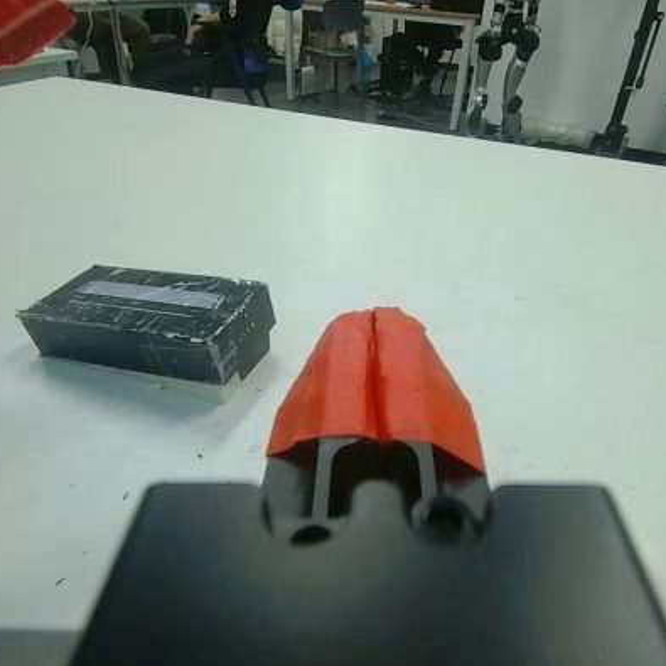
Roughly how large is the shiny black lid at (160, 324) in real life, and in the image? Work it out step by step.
Actual span ≈ 12.0 cm
Edge pixels: (26, 310), (269, 337)
Apparent span = √((269 − 26)² + (337 − 310)²) = 244 px
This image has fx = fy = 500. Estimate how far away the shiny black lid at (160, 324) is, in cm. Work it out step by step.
Distance from the camera = focal length × actual span ÷ apparent span = 500 × 12.0 ÷ 244 = 24.6 cm
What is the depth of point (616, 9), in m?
2.87
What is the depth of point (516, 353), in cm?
28.4
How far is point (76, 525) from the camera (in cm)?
18.4
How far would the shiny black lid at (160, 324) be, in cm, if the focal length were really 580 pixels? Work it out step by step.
Distance from the camera = focal length × actual span ÷ apparent span = 580 × 12.0 ÷ 244 = 28.5 cm
